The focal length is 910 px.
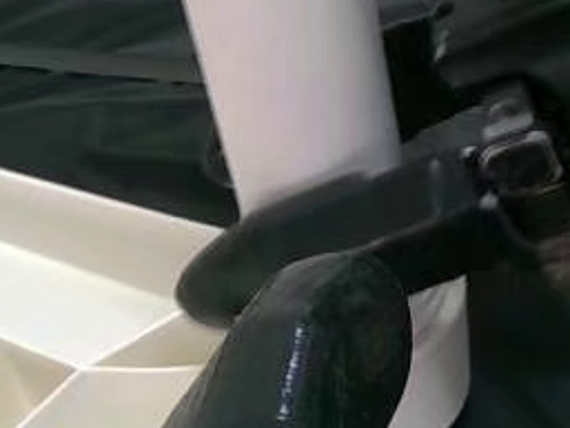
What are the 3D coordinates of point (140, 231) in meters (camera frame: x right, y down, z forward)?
(-0.040, 0.005, 0.268)

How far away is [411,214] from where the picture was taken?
0.16 meters

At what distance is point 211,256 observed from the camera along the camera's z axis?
7.28 inches

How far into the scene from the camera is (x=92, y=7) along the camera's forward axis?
527 millimetres

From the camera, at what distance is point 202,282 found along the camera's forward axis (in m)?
0.18

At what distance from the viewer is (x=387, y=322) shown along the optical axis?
0.10 m

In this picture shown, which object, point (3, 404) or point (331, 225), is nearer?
point (331, 225)

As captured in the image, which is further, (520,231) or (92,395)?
(92,395)

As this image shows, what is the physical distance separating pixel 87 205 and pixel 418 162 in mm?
143

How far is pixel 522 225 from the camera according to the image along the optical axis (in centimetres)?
15.3

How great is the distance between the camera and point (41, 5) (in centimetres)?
54.6

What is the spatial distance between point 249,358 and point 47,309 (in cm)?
22.5

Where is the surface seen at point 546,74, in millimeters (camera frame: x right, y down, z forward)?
(47, -25, 156)

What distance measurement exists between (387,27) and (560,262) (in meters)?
0.07

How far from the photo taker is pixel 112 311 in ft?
0.93

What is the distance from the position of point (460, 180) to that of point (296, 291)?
2.97 inches

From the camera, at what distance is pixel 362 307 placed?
0.09m

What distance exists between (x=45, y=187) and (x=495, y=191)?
0.565ft

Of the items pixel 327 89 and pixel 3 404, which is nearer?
pixel 327 89

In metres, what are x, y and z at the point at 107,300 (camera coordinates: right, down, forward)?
(-0.052, 0.025, 0.286)
